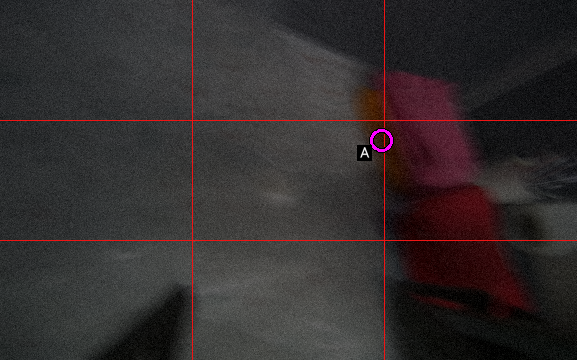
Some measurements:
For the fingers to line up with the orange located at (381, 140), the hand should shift 19.0 cm to the right.
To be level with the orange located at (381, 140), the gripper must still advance 33.7 cm.
